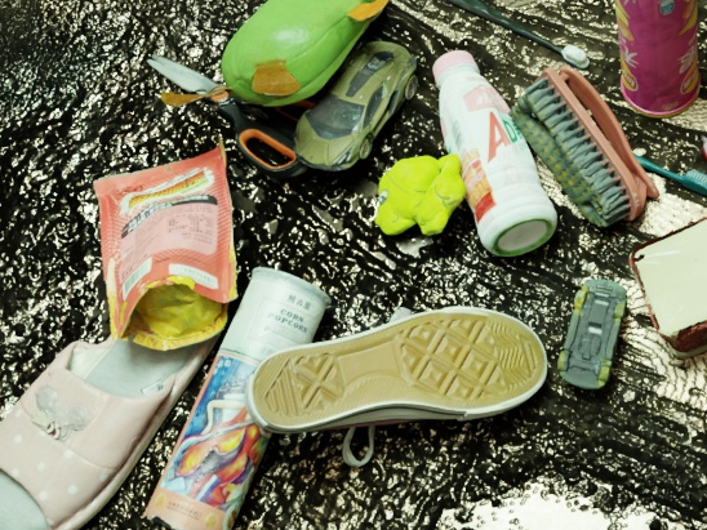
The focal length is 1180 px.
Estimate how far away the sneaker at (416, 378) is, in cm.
94.5
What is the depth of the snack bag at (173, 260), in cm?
103.3
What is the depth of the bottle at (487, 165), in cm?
104.2
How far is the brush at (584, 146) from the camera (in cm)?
101.5
